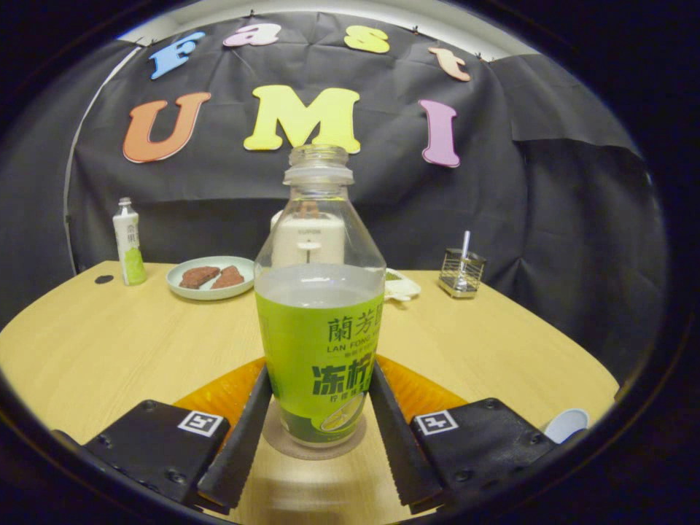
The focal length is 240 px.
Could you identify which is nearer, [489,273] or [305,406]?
[305,406]

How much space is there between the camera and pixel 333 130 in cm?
57.3

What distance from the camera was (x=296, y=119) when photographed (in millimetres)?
538

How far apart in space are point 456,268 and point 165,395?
0.569m

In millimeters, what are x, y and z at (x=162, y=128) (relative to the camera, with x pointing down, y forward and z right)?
(-485, 415, -548)

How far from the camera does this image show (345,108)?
56.0 cm

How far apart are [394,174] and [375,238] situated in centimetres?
22.7

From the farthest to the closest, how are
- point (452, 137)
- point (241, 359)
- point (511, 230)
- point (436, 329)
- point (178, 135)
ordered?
1. point (511, 230)
2. point (452, 137)
3. point (178, 135)
4. point (436, 329)
5. point (241, 359)

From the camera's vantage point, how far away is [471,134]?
65.6 centimetres

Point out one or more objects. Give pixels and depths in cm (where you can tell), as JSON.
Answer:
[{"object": "coaster", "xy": [313, 445]}, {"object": "uncapped bottle", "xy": [319, 320], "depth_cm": 8.4}]

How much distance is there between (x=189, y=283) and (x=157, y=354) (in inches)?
8.87

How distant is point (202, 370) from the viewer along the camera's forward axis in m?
0.192

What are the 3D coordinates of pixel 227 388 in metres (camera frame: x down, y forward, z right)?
(0.071, 0.087, -0.058)

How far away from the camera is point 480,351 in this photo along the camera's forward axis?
0.286 metres

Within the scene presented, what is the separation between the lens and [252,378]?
103mm

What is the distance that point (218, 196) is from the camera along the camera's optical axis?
0.531 m

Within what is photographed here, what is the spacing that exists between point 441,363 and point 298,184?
290 millimetres

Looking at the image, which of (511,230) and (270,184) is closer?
(270,184)
